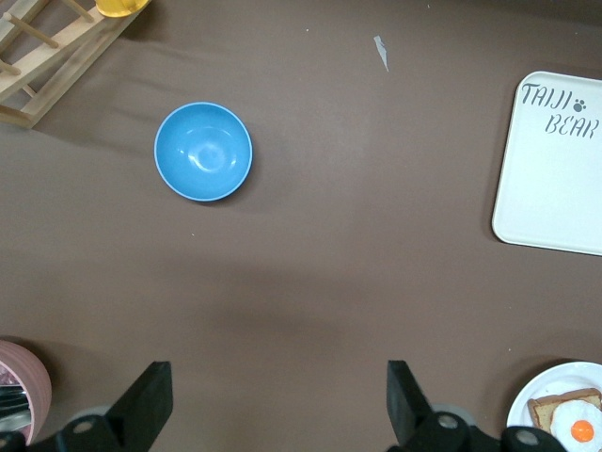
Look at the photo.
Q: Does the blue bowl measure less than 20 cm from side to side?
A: yes
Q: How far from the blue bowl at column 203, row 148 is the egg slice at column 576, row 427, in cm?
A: around 73.2 cm
